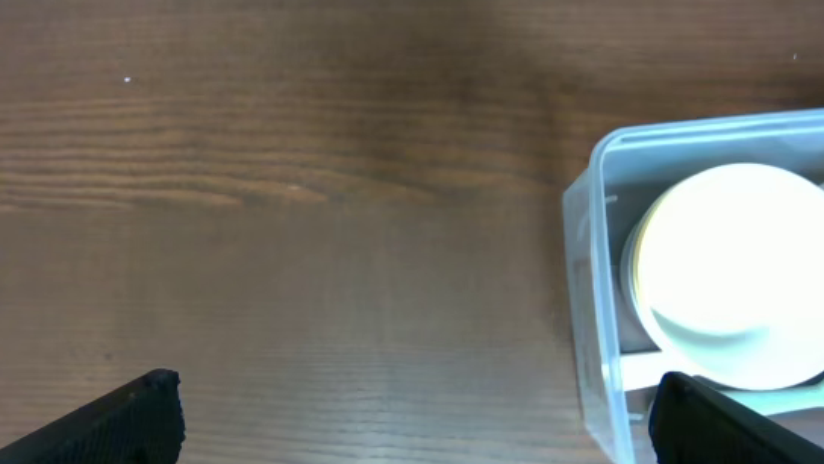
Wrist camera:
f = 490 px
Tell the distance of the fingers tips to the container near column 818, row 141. 271 millimeters
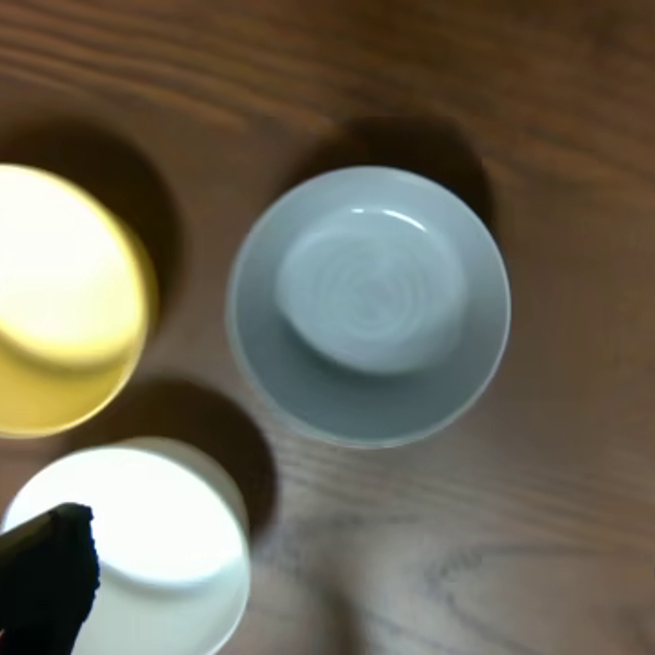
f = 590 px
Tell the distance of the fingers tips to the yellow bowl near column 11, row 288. 279 millimeters
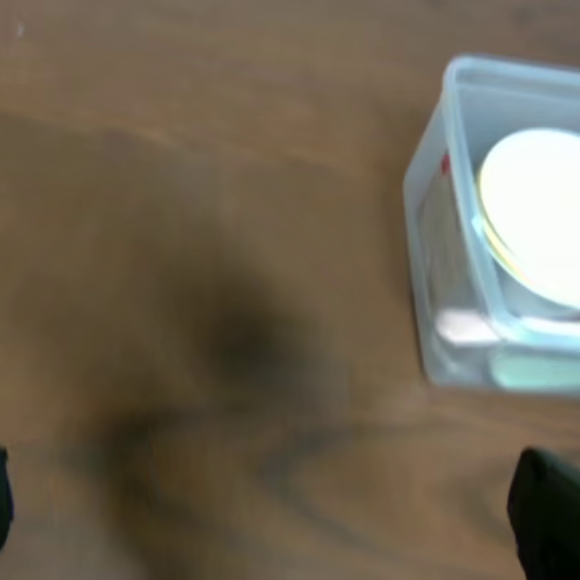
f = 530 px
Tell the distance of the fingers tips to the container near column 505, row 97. 316 millimeters
